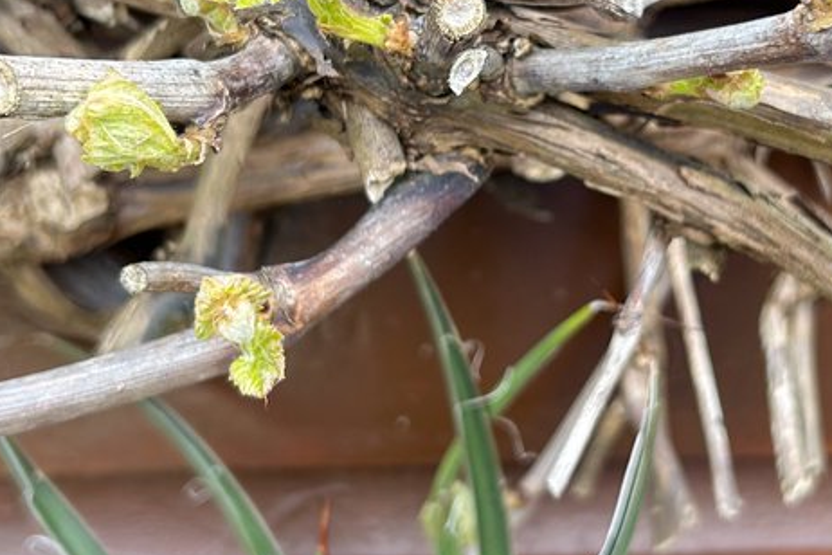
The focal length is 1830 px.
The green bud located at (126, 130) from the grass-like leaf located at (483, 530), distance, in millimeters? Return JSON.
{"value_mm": 202}

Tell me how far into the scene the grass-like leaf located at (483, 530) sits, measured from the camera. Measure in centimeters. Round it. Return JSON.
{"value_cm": 51}

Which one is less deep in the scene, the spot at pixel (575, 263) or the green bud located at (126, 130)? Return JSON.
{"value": "green bud located at (126, 130)"}

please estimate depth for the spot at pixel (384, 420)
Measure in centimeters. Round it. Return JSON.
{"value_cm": 61}

